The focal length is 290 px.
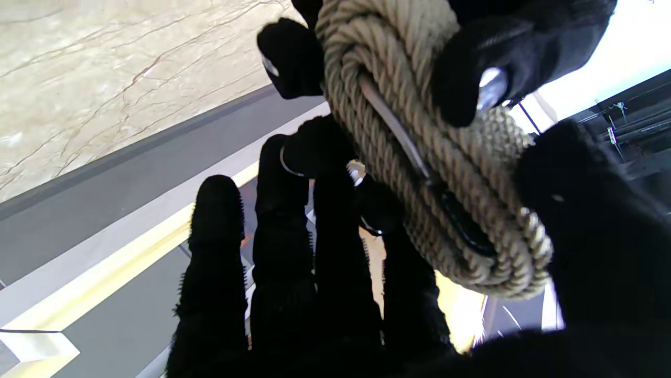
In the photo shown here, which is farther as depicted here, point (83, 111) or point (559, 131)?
point (83, 111)

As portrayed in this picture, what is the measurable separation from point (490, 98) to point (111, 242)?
1.373ft

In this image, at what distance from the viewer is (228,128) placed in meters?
0.49

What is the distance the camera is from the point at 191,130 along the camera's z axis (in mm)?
455

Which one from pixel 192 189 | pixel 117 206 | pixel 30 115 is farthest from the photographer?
pixel 192 189

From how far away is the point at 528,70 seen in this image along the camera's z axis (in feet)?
0.24

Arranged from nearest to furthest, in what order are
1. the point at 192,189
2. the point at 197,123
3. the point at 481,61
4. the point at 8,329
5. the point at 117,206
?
the point at 481,61 < the point at 8,329 < the point at 117,206 < the point at 192,189 < the point at 197,123

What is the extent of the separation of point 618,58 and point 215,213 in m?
5.11

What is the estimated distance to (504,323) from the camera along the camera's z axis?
63.5cm

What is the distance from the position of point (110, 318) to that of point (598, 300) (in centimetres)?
41.4

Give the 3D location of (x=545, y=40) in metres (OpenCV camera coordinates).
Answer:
(0.057, -0.041, 0.077)

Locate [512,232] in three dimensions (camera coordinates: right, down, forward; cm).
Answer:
(5.3, 1.3, 8.5)

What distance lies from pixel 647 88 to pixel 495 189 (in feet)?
19.15

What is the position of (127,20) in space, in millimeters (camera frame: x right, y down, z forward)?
(-163, -132, 222)

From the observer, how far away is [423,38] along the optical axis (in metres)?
0.07

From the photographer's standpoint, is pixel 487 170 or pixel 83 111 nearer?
pixel 487 170

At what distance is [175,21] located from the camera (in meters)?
0.26

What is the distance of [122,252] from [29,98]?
192 mm

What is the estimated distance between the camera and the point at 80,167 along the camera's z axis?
358mm

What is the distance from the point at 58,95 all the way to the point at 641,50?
5.15 m

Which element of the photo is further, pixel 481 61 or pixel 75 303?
pixel 75 303

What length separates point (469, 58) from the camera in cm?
6.7

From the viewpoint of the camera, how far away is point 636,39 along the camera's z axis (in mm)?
3145
